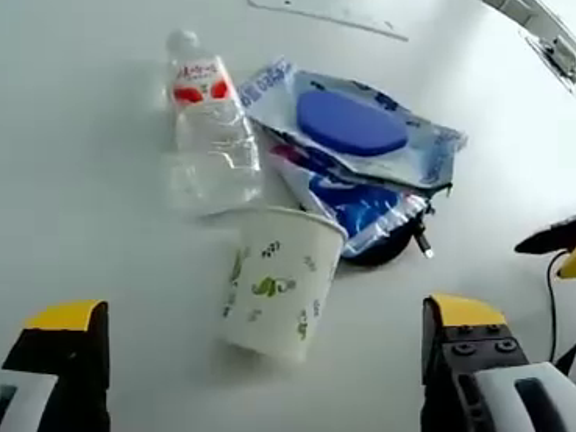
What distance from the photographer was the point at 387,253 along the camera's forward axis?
0.273 m

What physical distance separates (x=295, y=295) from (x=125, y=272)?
11.8cm

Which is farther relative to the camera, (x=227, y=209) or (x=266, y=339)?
(x=227, y=209)

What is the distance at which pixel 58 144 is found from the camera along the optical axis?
8.78 inches

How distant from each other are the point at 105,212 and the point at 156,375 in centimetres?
12.2

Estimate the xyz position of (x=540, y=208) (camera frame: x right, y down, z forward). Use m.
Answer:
(0.401, 0.009, 0.411)

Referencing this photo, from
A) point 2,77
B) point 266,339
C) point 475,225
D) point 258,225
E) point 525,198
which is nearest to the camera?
point 266,339

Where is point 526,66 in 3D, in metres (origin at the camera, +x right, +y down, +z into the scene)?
(0.774, -0.426, 0.763)

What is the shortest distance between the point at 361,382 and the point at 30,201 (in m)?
0.285

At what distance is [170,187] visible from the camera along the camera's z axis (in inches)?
9.59

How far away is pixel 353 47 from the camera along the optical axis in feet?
1.377

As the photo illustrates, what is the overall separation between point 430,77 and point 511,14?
7.005 ft

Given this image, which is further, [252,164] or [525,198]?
[525,198]

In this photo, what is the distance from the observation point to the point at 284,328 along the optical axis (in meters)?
0.173

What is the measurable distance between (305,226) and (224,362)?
0.107 m

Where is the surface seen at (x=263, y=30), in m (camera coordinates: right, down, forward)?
(-0.030, -0.235, 0.372)

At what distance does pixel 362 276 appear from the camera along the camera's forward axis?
0.265 metres

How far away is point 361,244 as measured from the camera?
0.243m

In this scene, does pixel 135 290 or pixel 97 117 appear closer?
pixel 135 290

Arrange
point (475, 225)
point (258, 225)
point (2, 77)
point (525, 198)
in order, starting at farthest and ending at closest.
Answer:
point (525, 198) > point (475, 225) > point (2, 77) > point (258, 225)

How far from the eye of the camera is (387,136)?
0.270m

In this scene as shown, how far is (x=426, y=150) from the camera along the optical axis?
262 millimetres

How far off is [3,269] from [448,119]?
0.527 m
